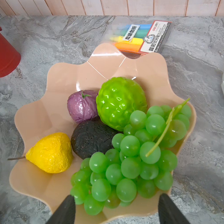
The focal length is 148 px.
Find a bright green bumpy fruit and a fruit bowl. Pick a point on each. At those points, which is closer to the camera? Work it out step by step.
Bright green bumpy fruit: pixel (120, 101), depth ~ 18.8 cm
Fruit bowl: pixel (60, 75), depth ~ 26.4 cm
Comparison: 18.8 < 26.4
Closer to the camera: bright green bumpy fruit
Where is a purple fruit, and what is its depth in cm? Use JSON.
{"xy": [82, 105], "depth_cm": 22.2}
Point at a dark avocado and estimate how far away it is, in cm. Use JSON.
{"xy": [91, 138], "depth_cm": 19.5}
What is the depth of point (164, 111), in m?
0.156
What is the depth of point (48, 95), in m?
0.261
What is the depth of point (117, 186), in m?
0.135
